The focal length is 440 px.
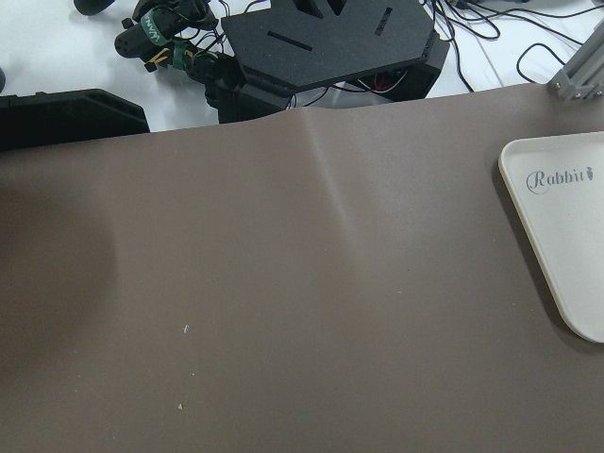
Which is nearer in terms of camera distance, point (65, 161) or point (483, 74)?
point (65, 161)

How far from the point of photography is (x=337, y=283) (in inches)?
15.65

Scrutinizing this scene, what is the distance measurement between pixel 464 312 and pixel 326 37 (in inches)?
13.08

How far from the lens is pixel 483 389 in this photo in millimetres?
374

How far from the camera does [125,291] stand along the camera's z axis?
0.37 meters

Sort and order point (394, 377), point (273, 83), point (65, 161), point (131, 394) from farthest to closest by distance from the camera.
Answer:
point (273, 83) > point (65, 161) > point (394, 377) > point (131, 394)

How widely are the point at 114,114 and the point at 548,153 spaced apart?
1.512ft

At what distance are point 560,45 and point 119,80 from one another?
0.70 m

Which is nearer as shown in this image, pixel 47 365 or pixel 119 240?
pixel 47 365

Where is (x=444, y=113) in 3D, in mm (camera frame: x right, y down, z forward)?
(160, -131, 498)

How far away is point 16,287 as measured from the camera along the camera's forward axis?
363 mm

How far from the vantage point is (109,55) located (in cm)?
60.8

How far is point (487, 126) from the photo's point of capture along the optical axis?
49.7cm

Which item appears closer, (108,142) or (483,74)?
(108,142)

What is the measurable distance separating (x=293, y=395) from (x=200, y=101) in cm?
41.1

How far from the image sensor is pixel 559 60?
714 millimetres

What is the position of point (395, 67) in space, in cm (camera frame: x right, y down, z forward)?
(10.6, -18.4, 49.9)

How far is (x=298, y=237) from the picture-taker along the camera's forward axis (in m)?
0.41

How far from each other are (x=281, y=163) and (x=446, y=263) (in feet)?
0.62

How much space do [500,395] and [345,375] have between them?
5.29 inches

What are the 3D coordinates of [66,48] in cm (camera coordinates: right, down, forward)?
(-32.6, -25.0, 60.4)

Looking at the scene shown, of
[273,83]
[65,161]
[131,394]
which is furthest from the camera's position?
[273,83]

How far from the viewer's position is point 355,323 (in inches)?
15.14
